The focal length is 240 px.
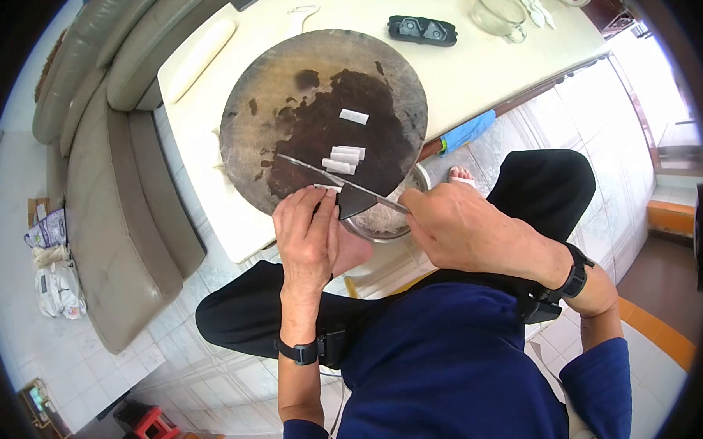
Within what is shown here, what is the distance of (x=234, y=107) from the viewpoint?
1.061ft

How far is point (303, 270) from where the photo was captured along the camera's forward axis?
276mm

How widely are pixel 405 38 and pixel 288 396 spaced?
60.0 centimetres

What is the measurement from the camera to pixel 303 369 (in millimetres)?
293

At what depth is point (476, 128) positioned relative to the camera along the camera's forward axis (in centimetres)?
61.9

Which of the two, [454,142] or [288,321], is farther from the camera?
[454,142]

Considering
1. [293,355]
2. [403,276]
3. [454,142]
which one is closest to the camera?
[293,355]

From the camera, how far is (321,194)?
294 millimetres

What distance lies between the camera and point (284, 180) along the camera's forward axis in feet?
1.054

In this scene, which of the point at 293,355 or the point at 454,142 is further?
the point at 454,142

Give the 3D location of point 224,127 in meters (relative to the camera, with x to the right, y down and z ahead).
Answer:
(-0.203, -0.153, 0.329)

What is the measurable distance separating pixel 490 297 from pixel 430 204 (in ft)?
0.801

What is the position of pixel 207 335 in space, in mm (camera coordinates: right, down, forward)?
(-274, 215, 354)

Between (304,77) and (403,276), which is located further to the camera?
(403,276)

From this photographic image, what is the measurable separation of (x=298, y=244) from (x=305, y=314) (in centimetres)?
10.3

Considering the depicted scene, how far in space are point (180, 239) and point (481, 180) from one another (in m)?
1.171

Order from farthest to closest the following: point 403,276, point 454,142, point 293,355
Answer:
point 403,276
point 454,142
point 293,355

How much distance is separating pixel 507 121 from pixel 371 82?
0.733m

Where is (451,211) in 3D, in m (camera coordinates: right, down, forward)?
(0.080, -0.008, 0.179)

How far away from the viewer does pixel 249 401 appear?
1.029 m

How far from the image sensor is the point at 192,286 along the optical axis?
963 millimetres

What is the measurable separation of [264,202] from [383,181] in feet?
0.546

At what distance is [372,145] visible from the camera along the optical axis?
0.300 meters
